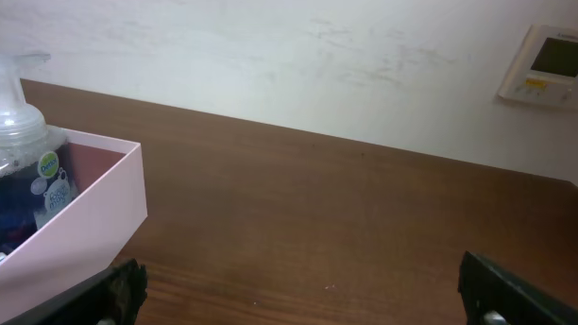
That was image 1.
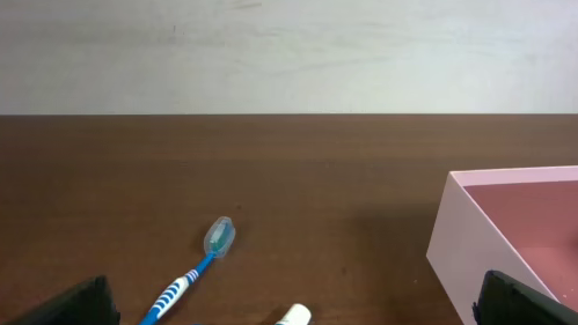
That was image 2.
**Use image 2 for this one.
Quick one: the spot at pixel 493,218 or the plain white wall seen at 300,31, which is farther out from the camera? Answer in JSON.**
{"value": "plain white wall seen at 300,31"}

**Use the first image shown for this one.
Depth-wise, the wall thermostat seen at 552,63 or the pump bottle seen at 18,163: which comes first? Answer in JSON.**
{"value": "pump bottle"}

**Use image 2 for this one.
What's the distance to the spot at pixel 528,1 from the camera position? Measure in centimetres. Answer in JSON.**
{"value_cm": 55.1}

